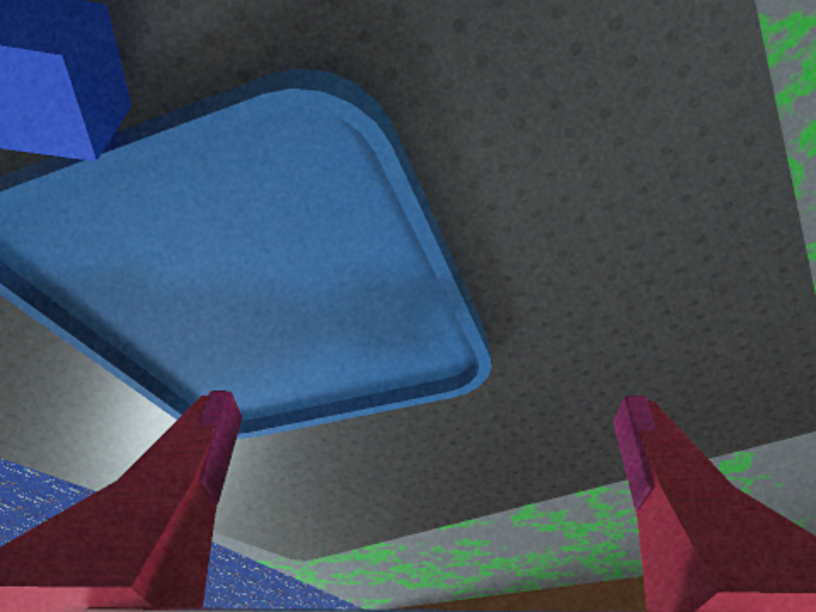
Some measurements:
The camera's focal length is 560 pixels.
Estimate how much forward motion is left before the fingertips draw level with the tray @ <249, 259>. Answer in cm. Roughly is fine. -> 7 centimeters
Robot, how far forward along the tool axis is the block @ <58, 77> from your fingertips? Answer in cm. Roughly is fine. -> 4 centimeters
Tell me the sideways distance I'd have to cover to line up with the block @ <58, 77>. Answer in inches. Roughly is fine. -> Left by 3 inches
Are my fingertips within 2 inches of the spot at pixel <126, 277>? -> No
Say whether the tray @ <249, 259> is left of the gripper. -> Yes
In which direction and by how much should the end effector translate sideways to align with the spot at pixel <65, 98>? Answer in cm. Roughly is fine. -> Left by 8 centimeters
